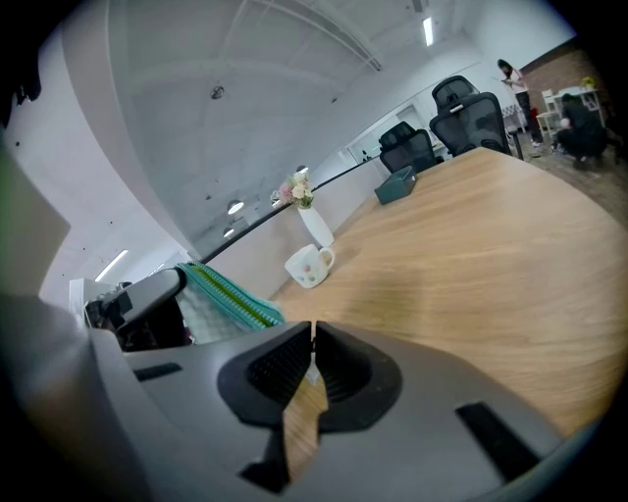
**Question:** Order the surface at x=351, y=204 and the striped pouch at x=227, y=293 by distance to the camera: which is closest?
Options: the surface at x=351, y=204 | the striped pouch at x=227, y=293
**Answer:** the striped pouch at x=227, y=293

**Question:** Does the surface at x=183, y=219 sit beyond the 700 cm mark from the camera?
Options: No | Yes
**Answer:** No

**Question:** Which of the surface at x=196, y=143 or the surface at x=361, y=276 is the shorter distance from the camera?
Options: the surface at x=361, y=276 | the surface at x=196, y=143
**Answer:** the surface at x=361, y=276

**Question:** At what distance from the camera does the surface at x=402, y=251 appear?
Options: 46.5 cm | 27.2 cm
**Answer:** 27.2 cm

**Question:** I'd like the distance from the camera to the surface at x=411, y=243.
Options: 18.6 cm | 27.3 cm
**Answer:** 27.3 cm

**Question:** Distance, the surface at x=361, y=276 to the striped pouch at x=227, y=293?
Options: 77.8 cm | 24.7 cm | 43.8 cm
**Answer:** 24.7 cm

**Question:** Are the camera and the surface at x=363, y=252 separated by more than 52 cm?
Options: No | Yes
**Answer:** No

